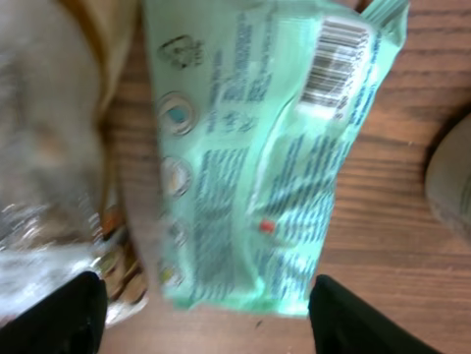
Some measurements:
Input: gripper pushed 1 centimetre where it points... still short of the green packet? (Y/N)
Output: Y
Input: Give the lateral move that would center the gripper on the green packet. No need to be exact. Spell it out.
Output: right: two centimetres
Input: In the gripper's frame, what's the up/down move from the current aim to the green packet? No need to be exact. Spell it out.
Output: up: six centimetres
